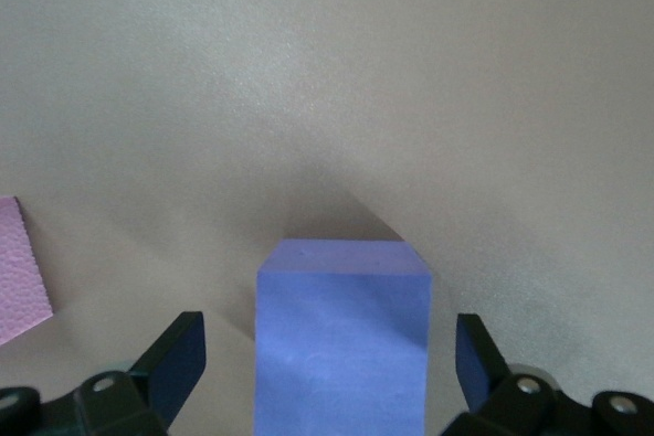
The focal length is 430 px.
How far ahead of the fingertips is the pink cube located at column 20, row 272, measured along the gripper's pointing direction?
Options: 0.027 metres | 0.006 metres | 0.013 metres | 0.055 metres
0.027 metres
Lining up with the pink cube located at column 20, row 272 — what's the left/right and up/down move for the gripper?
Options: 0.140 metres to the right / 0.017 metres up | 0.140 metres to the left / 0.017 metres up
0.140 metres to the left / 0.017 metres up
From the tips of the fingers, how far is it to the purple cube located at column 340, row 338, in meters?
0.018 metres
